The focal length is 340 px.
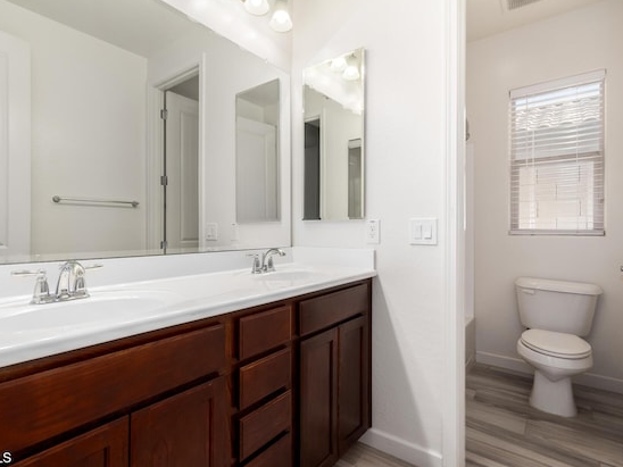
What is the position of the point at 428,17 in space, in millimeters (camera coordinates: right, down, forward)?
(518, -966, 1584)

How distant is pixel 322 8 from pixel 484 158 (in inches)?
64.0

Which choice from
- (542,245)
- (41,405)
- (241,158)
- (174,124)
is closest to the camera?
(41,405)

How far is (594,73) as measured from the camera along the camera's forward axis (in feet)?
7.76

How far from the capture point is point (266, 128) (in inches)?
78.6

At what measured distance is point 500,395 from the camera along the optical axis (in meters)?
2.25

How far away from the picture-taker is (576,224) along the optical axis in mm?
2411

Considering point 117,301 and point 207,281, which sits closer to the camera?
point 117,301

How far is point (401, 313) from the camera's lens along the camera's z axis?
1659 millimetres

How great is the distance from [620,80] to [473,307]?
175 cm

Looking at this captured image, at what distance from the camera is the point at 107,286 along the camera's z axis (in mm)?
1202

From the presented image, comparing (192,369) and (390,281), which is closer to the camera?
(192,369)

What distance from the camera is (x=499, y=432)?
1851 mm

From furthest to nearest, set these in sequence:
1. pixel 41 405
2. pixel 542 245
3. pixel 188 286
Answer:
pixel 542 245
pixel 188 286
pixel 41 405

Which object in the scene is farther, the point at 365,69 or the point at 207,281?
the point at 365,69

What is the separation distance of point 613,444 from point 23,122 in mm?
2876

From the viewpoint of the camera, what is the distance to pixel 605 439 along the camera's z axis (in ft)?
5.95

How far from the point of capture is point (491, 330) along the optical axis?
2693 millimetres

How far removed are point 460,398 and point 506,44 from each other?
2.51 metres

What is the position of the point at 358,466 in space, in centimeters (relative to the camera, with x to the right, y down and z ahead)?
(21, 106, 157)

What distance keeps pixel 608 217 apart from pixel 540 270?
0.51 metres

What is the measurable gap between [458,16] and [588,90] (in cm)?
150

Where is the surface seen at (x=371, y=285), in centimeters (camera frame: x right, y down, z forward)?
(29, 26, 172)
